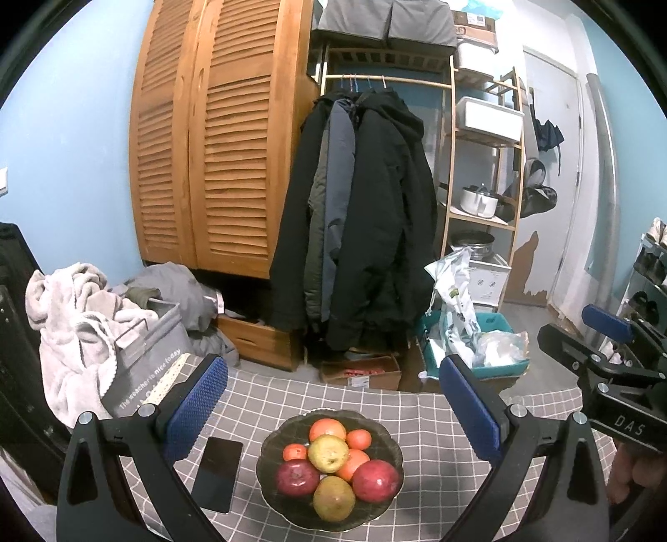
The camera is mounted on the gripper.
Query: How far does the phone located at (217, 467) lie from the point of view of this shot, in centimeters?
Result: About 33.4 centimeters
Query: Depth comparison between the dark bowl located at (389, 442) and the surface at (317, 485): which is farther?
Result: The dark bowl located at (389, 442)
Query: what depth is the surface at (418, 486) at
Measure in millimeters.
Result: About 309 millimeters
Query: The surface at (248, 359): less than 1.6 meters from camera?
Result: Yep
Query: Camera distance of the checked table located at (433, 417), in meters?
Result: About 0.446 meters
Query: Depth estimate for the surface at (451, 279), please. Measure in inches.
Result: About 25.0 inches
